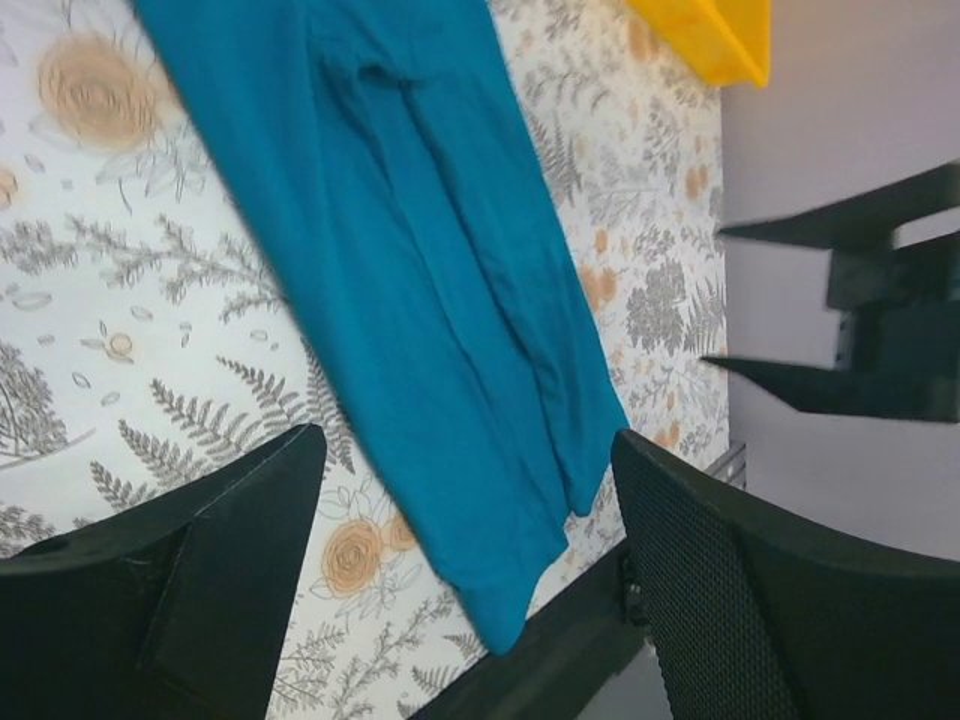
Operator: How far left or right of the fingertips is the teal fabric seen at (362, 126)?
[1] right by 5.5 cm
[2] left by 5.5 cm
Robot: 2
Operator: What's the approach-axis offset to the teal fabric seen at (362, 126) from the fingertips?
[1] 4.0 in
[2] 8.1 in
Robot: 2
